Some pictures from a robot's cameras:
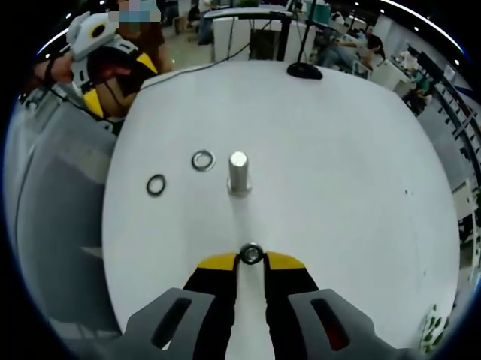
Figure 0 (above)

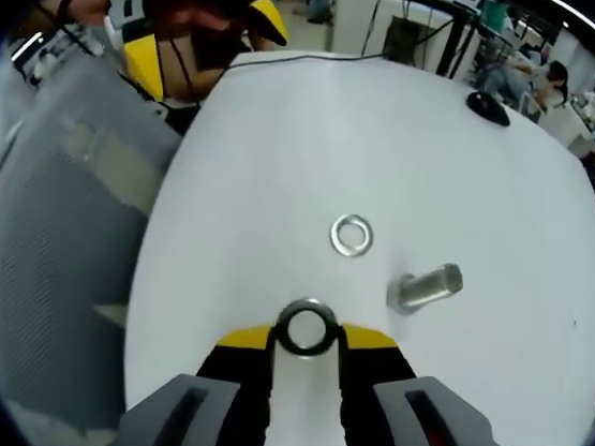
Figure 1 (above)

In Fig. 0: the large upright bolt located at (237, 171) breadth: 2 centimetres
